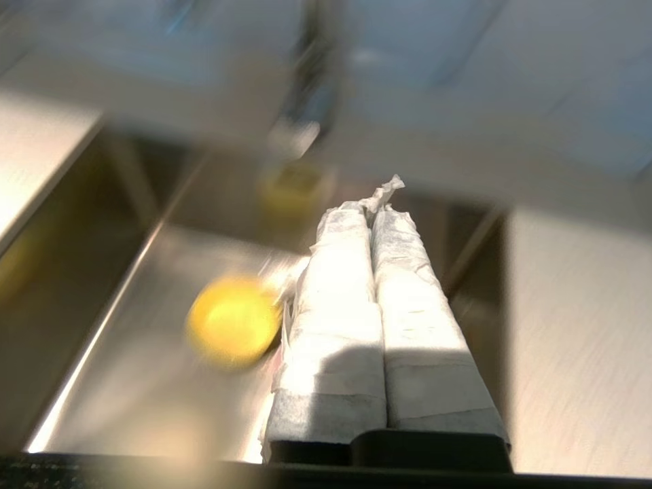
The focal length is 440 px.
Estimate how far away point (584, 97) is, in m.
0.436
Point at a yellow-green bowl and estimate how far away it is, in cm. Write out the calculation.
Position in the image: (234, 320)
Endpoints: (195, 299), (274, 338)
Span in the image = √((274 − 195)² + (338 − 299)²) = 88 px
Physical span ≈ 12.0 cm
Distance from the camera = focal length × physical span / span in the image = 440 × 12.0 / 88 = 60.0 cm
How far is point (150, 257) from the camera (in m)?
0.665
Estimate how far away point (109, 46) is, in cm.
54.3
